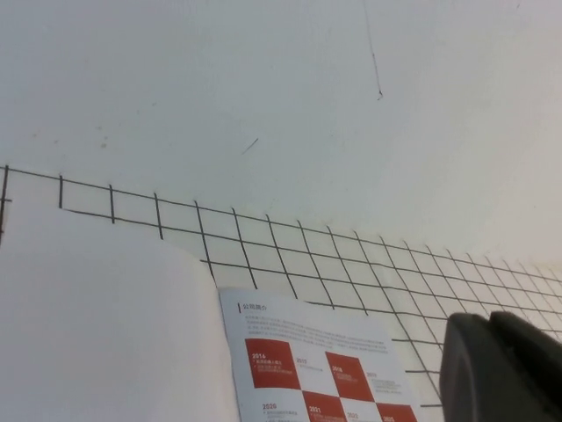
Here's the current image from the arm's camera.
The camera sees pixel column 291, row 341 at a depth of 526 mm.
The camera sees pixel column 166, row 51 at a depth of 487 mm.
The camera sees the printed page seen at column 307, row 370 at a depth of 508 mm.
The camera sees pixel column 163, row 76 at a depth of 502 mm.
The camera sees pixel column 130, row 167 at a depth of 557 mm.
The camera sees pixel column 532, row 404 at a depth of 76 mm.
